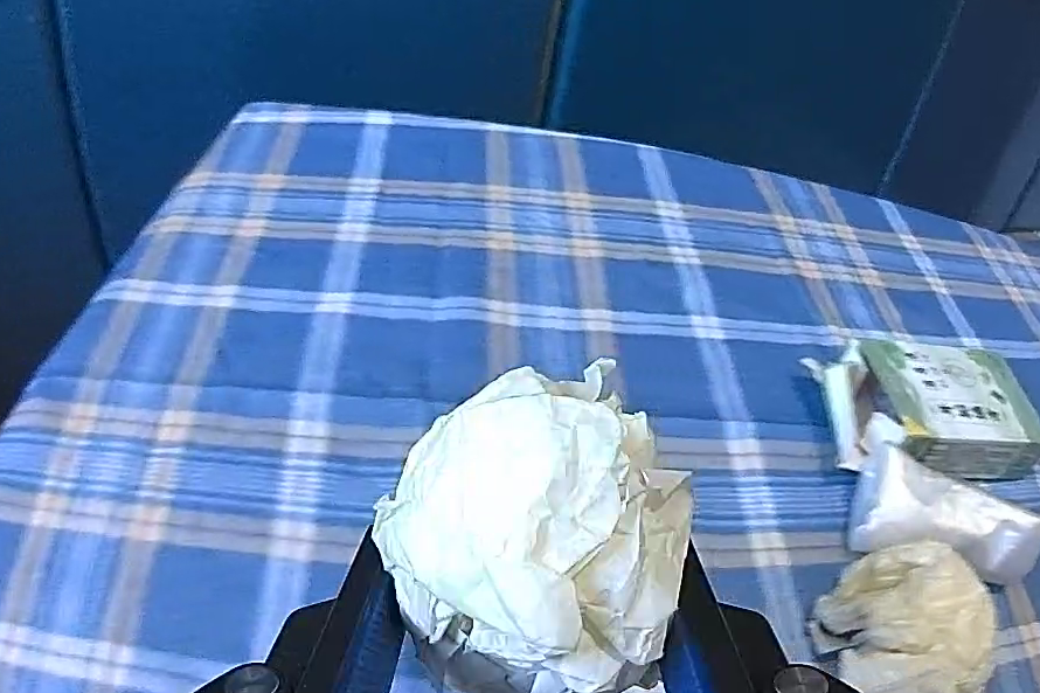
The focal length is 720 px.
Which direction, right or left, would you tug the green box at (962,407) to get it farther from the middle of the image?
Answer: right
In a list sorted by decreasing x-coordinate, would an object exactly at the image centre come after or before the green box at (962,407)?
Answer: after
